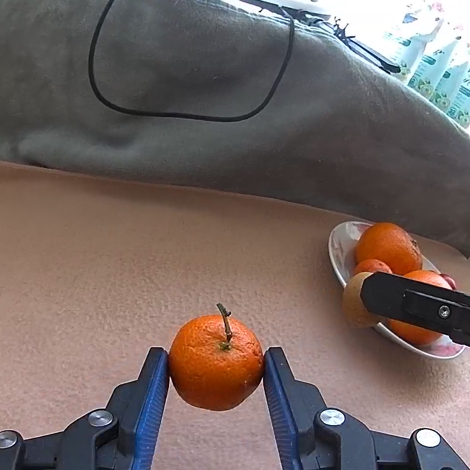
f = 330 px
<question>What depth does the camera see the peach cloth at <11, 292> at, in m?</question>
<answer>0.181 m</answer>
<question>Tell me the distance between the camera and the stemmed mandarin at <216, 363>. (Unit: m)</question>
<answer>0.107 m</answer>
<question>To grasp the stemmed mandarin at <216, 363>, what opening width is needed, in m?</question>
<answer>0.035 m</answer>
